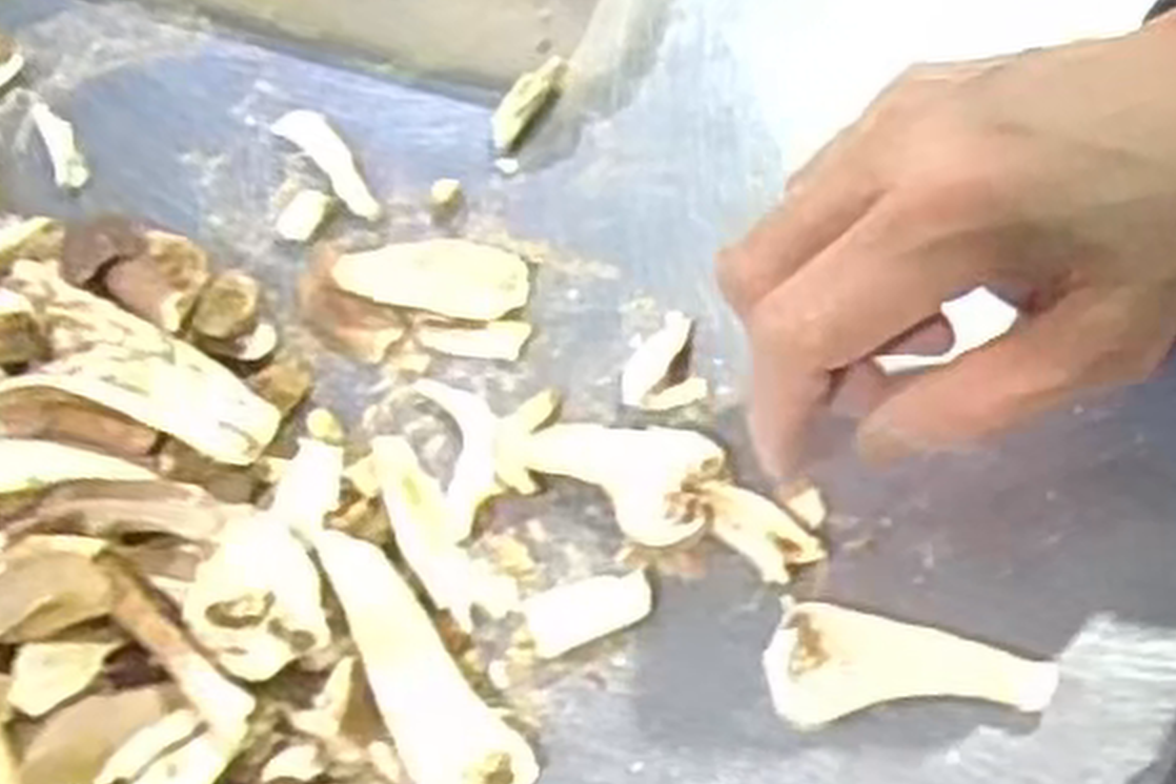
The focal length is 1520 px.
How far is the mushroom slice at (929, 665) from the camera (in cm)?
36.5
